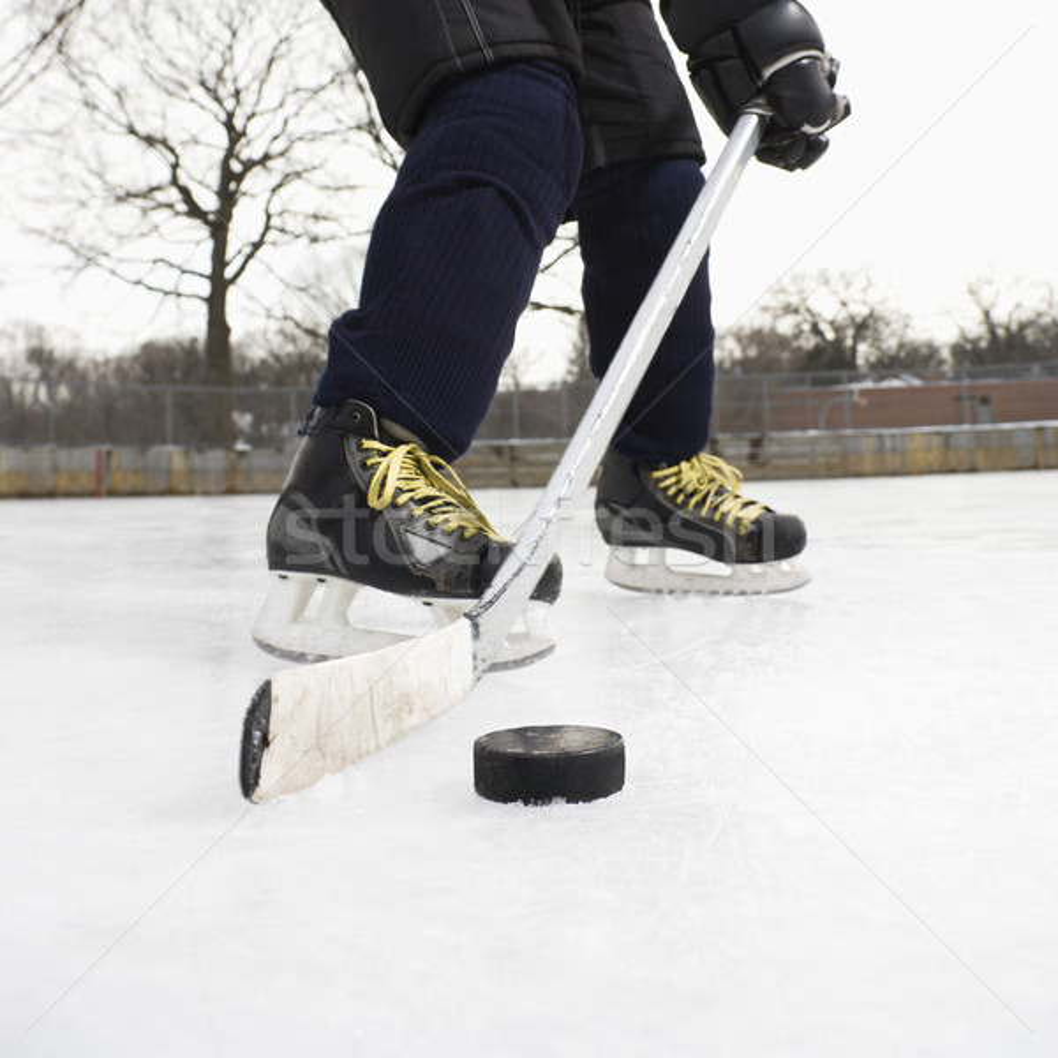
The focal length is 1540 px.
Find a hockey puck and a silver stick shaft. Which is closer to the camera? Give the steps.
Hockey puck: pixel (549, 764), depth ~ 87.6 cm
Silver stick shaft: pixel (610, 399), depth ~ 117.4 cm
Comparison: 87.6 < 117.4
Closer to the camera: hockey puck
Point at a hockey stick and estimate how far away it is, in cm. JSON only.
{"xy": [462, 653], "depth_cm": 102.5}
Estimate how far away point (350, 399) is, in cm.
128.4
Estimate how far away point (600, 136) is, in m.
1.611
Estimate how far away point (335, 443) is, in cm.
128.1
